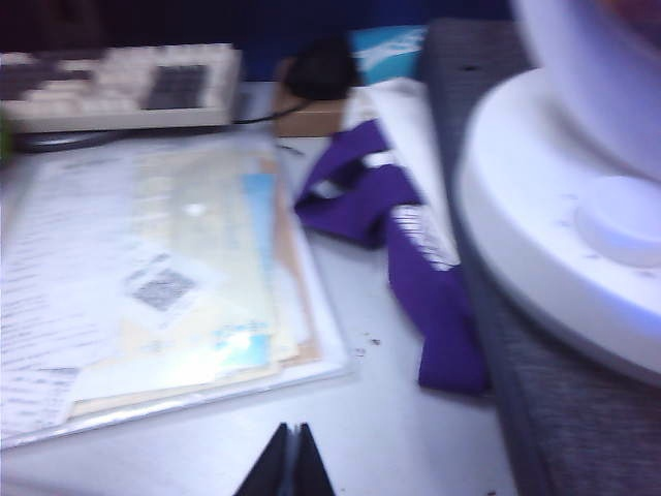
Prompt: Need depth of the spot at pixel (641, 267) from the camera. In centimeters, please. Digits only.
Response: 17.0

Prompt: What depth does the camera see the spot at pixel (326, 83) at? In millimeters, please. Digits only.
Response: 475

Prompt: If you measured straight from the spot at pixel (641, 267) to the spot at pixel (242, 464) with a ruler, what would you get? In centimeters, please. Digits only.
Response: 18.2

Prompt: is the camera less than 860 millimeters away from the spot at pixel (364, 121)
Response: yes

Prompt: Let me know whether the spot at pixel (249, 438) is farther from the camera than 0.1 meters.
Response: yes

